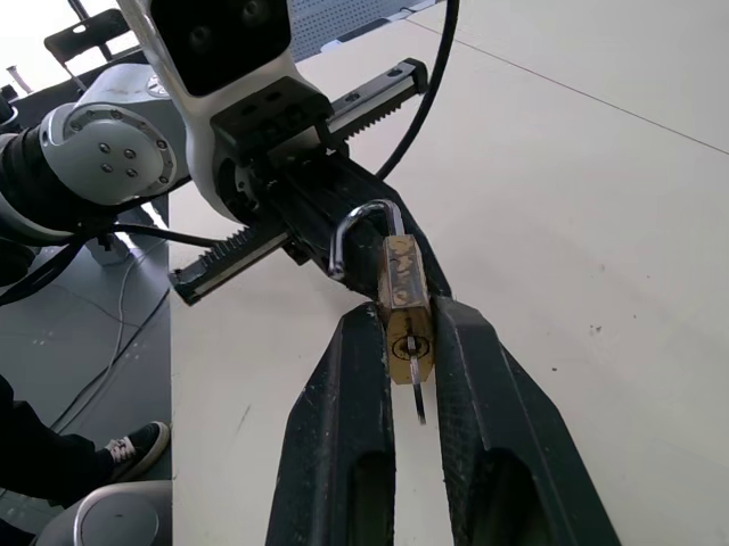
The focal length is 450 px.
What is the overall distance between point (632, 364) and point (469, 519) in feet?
0.56

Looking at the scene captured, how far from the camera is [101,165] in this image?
22.1cm

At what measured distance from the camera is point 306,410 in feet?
0.22

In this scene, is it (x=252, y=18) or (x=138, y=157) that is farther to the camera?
(x=138, y=157)

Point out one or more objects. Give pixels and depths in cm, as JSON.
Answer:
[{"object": "brass padlock", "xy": [401, 284], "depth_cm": 9.5}]

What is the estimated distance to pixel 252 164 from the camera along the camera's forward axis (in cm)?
14.7

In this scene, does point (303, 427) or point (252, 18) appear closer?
point (303, 427)

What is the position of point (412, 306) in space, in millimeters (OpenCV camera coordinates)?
(11, 7, 90)

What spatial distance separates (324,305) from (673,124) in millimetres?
270

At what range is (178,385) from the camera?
0.854 ft

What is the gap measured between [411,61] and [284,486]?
167 mm

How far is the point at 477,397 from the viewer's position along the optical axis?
66 mm

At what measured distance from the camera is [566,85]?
0.39 metres

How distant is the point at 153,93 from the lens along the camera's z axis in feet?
0.69

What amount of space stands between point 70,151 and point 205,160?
0.11 metres

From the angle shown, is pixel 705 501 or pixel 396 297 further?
pixel 705 501

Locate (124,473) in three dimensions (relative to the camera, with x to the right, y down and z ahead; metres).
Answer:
(-0.515, 0.443, 0.977)

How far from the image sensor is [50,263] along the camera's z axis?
275mm
